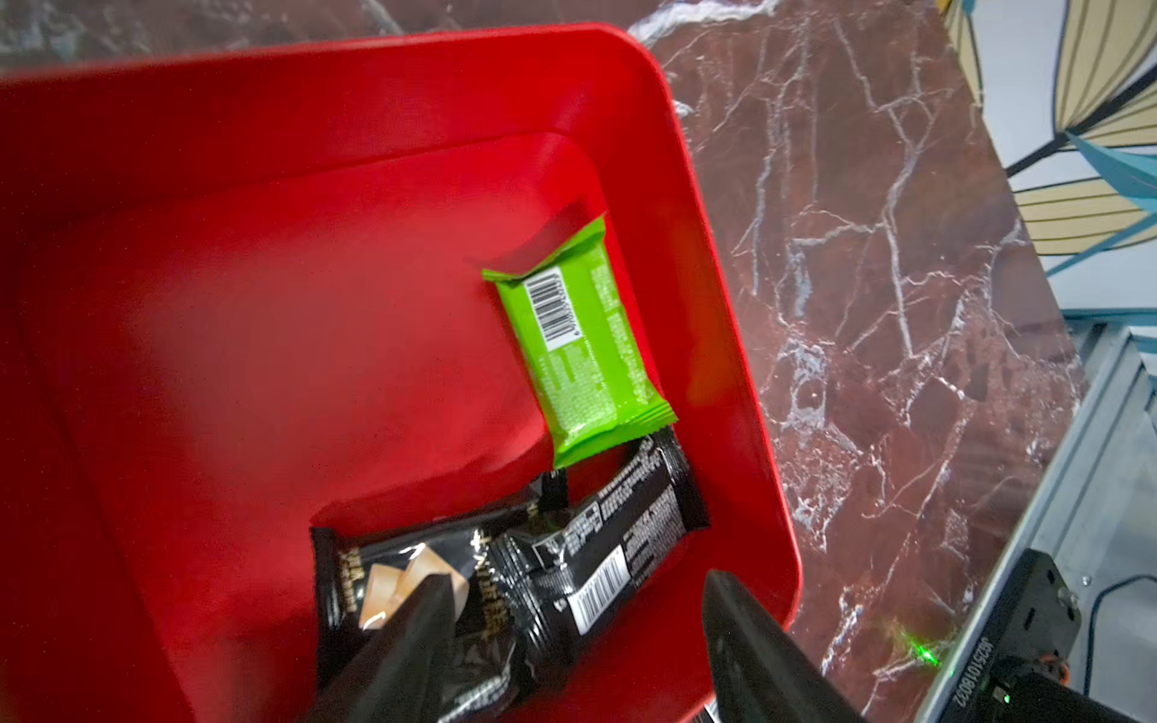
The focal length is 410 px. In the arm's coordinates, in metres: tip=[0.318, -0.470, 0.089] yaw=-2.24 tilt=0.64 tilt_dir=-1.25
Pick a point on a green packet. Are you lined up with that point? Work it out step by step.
Green packet: pixel (580, 342)
Going straight down, the gripper lands at: (530, 530)
Gap right in the image ≈ 0.022 m
Gap up in the image ≈ 0.059 m
Image right, in the arm's axes = (cos(yaw), sin(yaw)) = (cos(-2.24), sin(-2.24)) = (-0.620, -0.784)
Image up, in the arm's axes = (-sin(yaw), cos(yaw)) = (0.784, -0.620)
Move = gap right × image right + gap up × image up = 0.022 × (-0.620, -0.784) + 0.059 × (0.784, -0.620) = (0.033, -0.054) m
Goal = tip + move = (0.318, -0.470) + (0.033, -0.054) = (0.351, -0.524) m
Length of the move = √(0.033² + (-0.054)²) = 0.063 m
Lined up (within 0.02 m)? 0.063 ≥ 0.02, so no
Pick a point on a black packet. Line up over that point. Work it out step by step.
Black packet: pixel (617, 552)
Going straight down, the gripper lands at: (530, 530)
Gap right in the image ≈ 0.034 m
Gap up in the image ≈ -0.013 m
Image right, in the arm's axes = (cos(yaw), sin(yaw)) = (cos(-2.24), sin(-2.24)) = (-0.620, -0.784)
Image up, in the arm's axes = (-sin(yaw), cos(yaw)) = (0.784, -0.620)
Move = gap right × image right + gap up × image up = 0.034 × (-0.620, -0.784) + (-0.013) × (0.784, -0.620) = (-0.031, -0.019) m
Goal = tip + move = (0.318, -0.470) + (-0.031, -0.019) = (0.287, -0.489) m
Length of the move = √((-0.031)² + (-0.019)²) = 0.036 m
Lined up to begin with (within 0.02 m)? 0.036 ≥ 0.02, so no
